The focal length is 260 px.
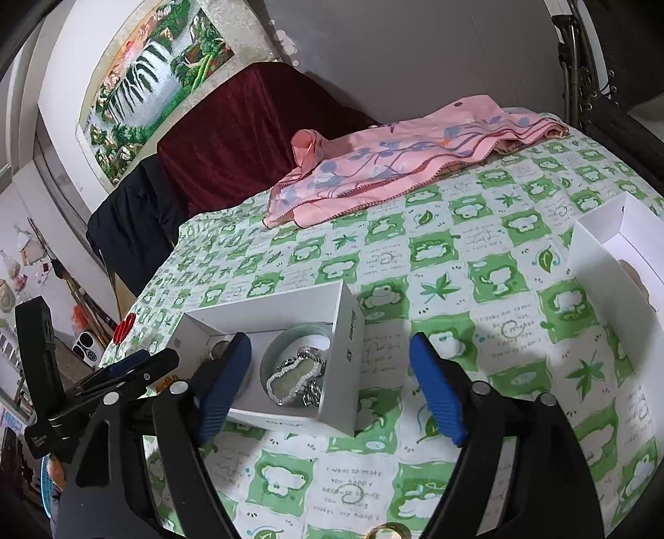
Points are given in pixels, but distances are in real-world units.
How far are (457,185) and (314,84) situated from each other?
486 mm

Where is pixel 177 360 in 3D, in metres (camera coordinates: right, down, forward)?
(-0.130, 0.075, 0.180)

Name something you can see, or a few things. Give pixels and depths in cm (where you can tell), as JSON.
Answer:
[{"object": "bangle", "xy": [270, 361]}, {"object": "box lid", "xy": [610, 257]}, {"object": "gold ring", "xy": [386, 531]}, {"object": "pendant", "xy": [291, 379], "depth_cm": 15.9}]

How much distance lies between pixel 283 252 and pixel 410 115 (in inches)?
20.76

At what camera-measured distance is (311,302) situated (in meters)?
0.187

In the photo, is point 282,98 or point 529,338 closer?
point 529,338

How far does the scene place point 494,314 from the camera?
0.143m

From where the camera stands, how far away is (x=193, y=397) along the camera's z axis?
6.9 cm

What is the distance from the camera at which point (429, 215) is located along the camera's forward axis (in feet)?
0.813

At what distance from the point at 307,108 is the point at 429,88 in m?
0.317

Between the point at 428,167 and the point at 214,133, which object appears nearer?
the point at 428,167

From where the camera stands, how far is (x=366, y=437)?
0.415ft

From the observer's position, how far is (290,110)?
1.486 feet

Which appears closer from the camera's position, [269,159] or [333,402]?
[333,402]

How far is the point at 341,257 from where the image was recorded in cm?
26.4

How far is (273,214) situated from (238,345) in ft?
1.045

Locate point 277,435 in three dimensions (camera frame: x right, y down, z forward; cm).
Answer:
(-3.7, 11.5, 15.0)

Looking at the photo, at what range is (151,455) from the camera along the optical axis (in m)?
0.161
